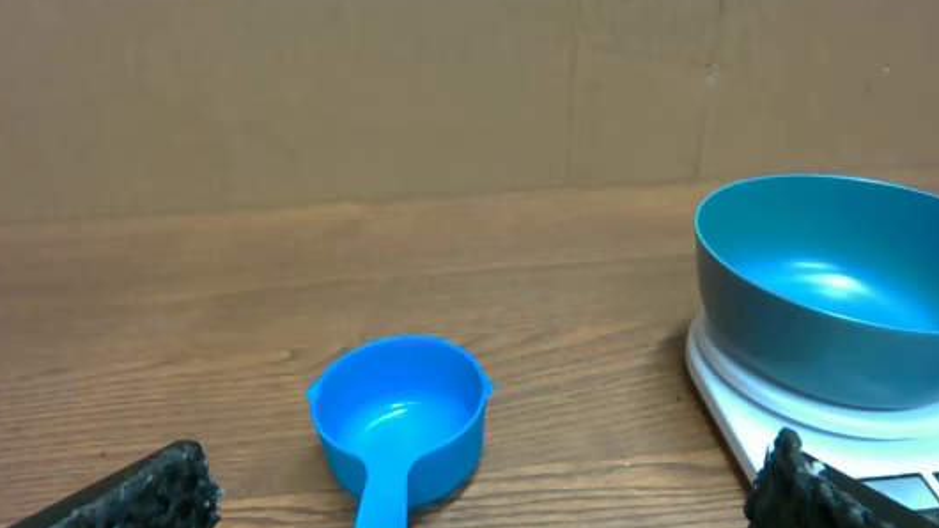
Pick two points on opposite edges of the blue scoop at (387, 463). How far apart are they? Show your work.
Physical span ≈ 7.0 cm
Opposite edges: (333, 472), (480, 450)
Span in pixels = √((480 − 333)² + (472 − 450)²) = 149 px
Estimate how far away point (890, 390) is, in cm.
26.0
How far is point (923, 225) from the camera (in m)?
0.339
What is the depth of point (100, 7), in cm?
50.4
